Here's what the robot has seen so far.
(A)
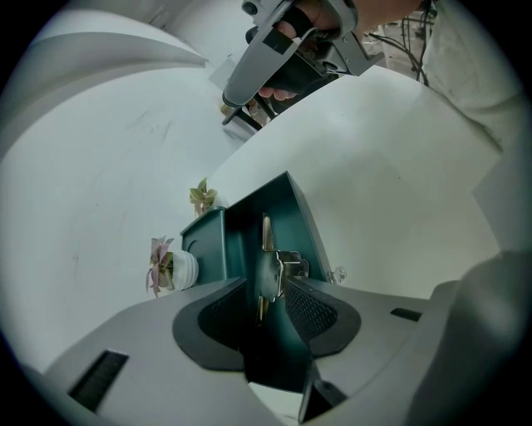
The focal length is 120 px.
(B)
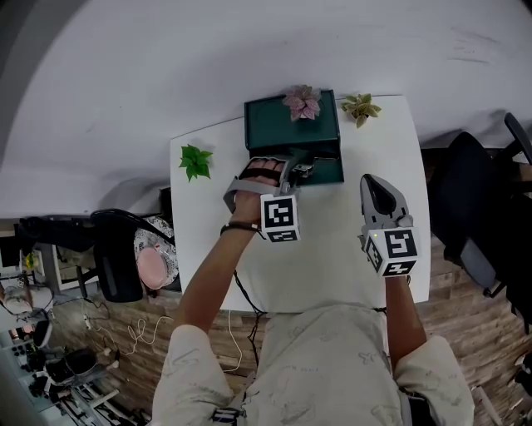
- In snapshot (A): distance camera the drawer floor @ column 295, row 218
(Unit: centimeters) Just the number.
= 17.9
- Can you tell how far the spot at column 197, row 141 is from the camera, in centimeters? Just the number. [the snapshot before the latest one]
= 44.3
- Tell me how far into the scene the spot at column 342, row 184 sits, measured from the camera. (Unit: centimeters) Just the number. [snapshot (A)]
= 15.3
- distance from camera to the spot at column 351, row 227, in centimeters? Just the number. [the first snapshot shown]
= 13.4
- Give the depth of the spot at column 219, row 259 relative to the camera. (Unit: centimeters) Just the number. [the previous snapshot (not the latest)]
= 15.7
